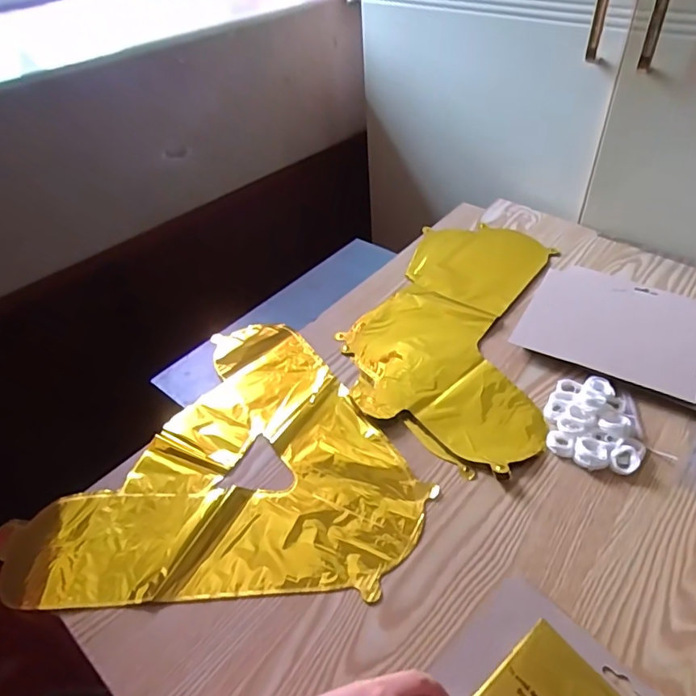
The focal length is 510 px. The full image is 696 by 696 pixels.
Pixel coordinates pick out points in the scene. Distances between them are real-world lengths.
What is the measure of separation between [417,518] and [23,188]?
0.69 metres

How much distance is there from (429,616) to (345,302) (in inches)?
16.14

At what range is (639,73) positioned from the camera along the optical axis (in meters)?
0.63

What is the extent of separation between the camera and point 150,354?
1073mm

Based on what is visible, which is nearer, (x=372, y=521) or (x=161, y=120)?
(x=372, y=521)

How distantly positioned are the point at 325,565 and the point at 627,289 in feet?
1.67

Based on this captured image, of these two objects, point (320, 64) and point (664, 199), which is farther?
point (320, 64)

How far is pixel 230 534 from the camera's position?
17.96 inches

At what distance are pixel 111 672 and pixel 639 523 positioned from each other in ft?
1.47

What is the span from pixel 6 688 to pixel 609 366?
1.03 meters

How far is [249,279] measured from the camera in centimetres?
128.6

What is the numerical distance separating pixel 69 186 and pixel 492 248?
0.65 meters

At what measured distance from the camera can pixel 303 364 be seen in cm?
60.9

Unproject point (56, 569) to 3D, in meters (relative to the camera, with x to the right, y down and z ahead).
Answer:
(-0.253, 0.192, 0.444)

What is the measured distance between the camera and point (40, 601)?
429mm

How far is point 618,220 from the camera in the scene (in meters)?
0.77

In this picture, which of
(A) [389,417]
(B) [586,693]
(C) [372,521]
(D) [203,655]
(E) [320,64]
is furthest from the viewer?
(E) [320,64]

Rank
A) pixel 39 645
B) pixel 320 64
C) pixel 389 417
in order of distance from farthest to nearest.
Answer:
pixel 320 64, pixel 39 645, pixel 389 417

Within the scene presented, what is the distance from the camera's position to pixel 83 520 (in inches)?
18.79

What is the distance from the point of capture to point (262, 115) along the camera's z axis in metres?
1.05

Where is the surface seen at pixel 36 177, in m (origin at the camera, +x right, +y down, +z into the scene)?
(-0.443, -0.243, 0.727)

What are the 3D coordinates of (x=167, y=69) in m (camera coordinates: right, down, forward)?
(-0.306, -0.471, 0.866)

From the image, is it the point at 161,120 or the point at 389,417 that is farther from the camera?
the point at 161,120
